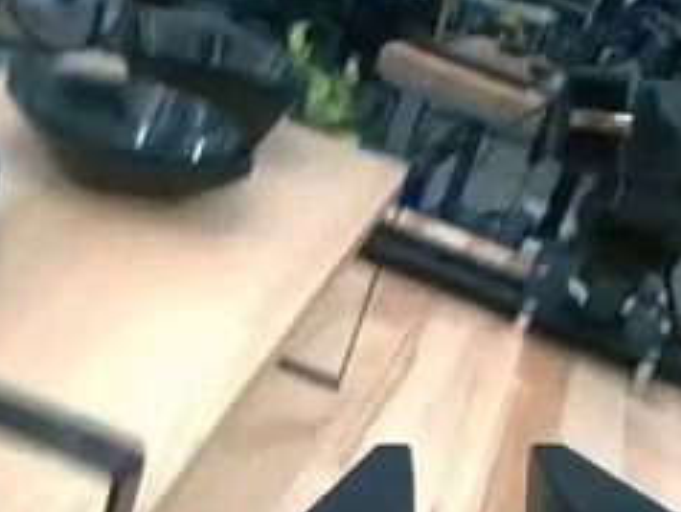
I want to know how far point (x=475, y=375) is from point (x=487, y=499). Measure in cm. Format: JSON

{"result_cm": 16.2}

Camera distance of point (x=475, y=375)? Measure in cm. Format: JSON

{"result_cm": 67.3}

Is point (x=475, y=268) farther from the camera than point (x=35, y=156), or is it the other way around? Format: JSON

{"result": "point (x=475, y=268)"}

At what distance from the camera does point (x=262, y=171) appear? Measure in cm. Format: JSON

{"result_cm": 44.8}

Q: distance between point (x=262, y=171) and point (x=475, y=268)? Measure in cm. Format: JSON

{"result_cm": 42.1}

